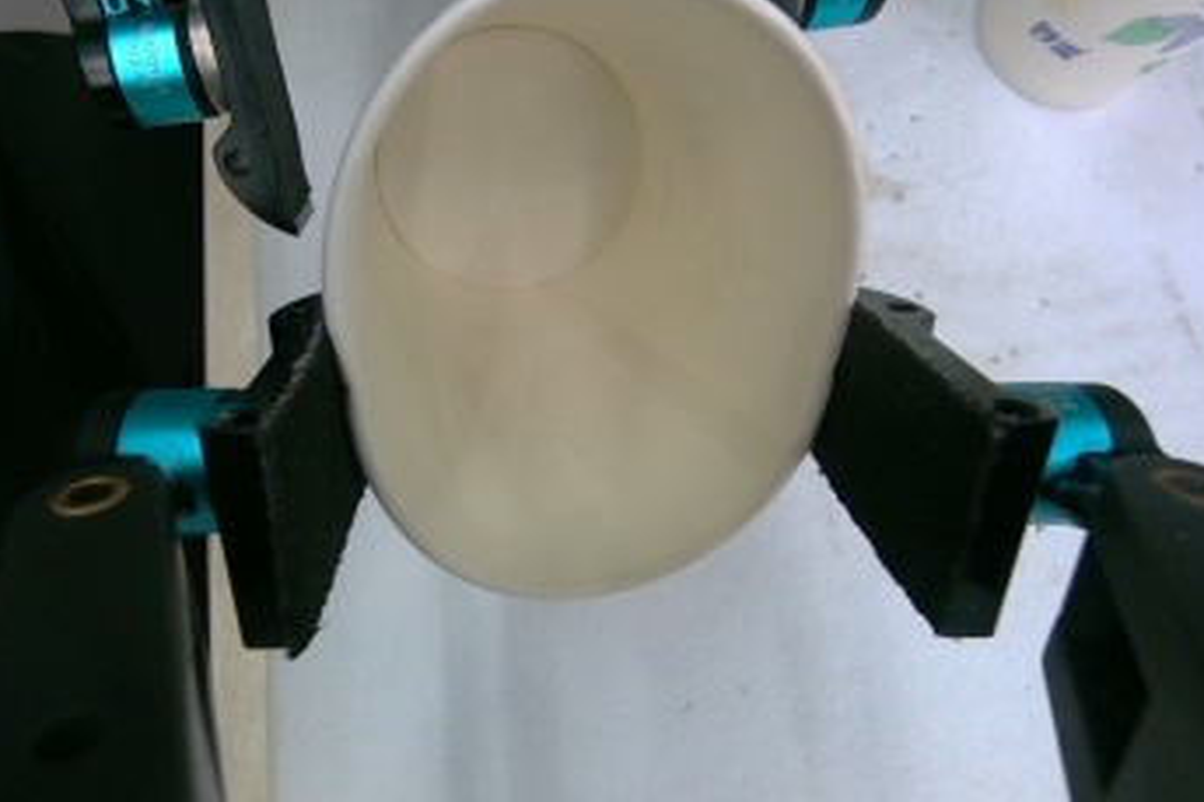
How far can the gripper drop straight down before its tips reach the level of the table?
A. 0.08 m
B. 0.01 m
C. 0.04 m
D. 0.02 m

A. 0.08 m

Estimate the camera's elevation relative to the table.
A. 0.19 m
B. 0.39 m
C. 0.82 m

A. 0.19 m

